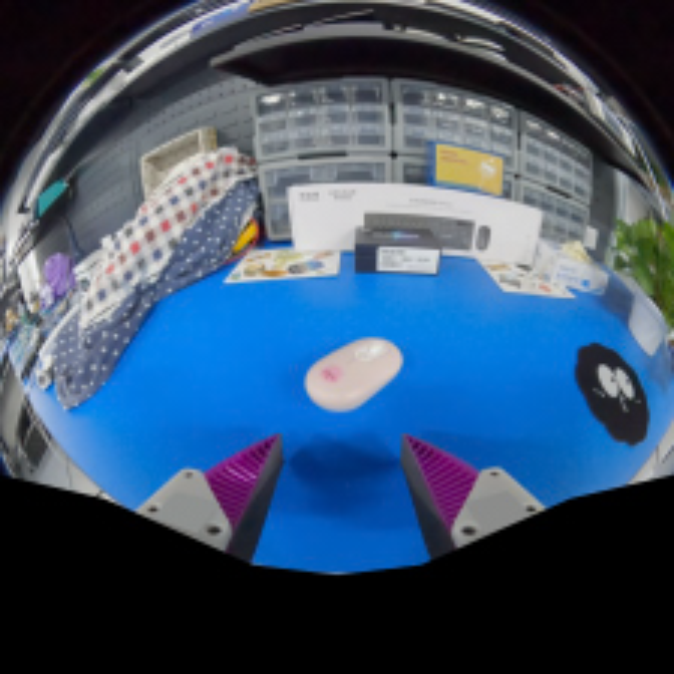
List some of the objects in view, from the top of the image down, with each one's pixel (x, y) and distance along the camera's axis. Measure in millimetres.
- woven basket: [157, 163], 535 mm
- yellow and blue box: [449, 166], 375 mm
- clear plastic drawer cabinet: [407, 170], 443 mm
- clear plastic drawer cabinet: [278, 179], 482 mm
- small black box: [395, 251], 407 mm
- checkered cloth: [136, 254], 358 mm
- illustrated paper card: [260, 263], 500 mm
- illustrated paper card: [510, 278], 419 mm
- pink computer mouse: [344, 380], 230 mm

